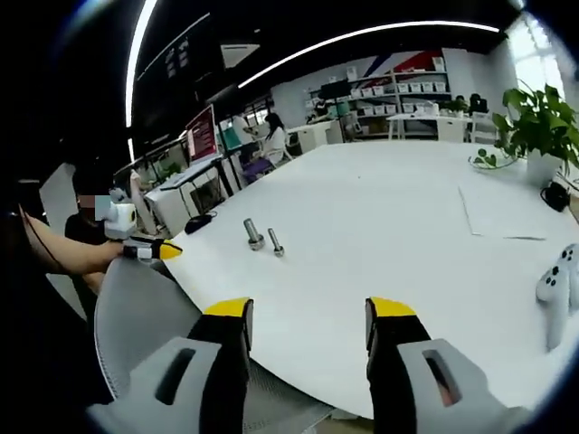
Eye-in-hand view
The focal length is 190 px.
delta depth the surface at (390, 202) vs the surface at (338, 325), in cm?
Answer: 21.2 centimetres
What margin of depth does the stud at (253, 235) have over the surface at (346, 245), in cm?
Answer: 5.5 centimetres
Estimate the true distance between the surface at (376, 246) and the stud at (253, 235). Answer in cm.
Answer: 24.5 centimetres
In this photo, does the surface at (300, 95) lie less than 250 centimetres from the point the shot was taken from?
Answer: no
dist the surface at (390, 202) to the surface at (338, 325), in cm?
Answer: 31.9 centimetres
